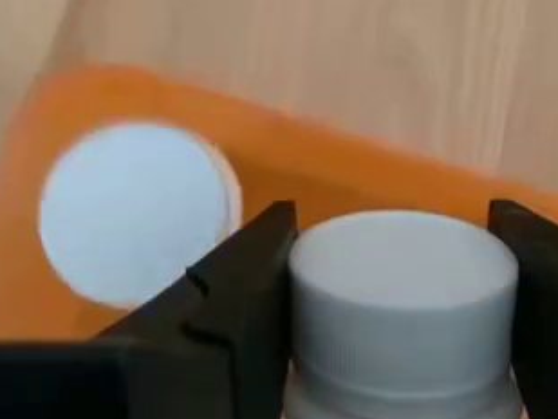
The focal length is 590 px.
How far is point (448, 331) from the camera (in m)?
0.077
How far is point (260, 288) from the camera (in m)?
0.072
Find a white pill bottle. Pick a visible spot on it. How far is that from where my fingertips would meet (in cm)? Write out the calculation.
Where the fingertips would meet: at (389, 223), depth ≈ 10.9 cm
White pill bottle: at (405, 275), depth ≈ 8.3 cm
Forward = object depth - fingertip depth = 8.3 - 10.9 = -2.6 cm
Right of the fingertips ≈ 0.0 cm
Down from the fingertips ≈ 0.3 cm
Distance = √(forward² + right² + down²) = √((-2.6)² + 0.0² + 0.3²) = 2.6 cm
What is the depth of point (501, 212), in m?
0.098
